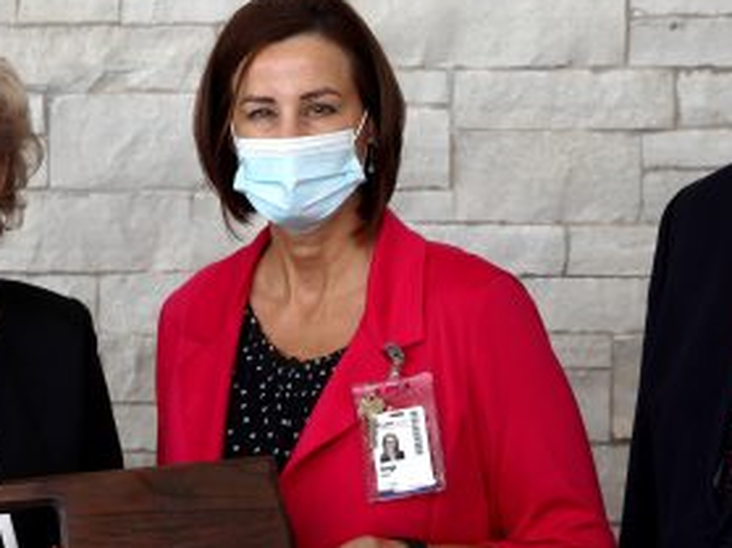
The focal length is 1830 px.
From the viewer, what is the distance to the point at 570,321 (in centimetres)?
349

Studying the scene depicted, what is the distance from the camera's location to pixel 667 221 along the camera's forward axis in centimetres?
267

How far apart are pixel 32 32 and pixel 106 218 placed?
0.38 metres

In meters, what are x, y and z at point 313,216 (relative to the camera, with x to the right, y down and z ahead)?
(-0.07, -0.08, 2.49)

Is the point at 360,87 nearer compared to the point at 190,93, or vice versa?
the point at 360,87

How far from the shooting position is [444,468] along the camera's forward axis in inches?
94.2

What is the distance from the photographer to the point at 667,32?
345cm

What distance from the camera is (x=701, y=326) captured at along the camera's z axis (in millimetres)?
2429

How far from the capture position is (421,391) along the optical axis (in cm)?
238

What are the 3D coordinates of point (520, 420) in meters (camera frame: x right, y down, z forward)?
(0.20, 0.19, 2.42)

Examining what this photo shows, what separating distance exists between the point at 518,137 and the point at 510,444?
1142 millimetres

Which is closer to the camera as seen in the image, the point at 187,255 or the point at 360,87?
the point at 360,87

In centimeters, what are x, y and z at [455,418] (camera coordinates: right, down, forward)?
(12, 19, 240)

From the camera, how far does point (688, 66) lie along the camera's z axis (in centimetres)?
346

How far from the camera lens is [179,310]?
263 centimetres

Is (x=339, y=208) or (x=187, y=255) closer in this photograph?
(x=339, y=208)

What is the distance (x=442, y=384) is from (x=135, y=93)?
124cm

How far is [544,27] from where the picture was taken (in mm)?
3441

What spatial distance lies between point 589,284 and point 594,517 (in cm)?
109

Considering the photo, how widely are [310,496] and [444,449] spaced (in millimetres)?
186

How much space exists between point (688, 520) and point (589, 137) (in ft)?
3.98
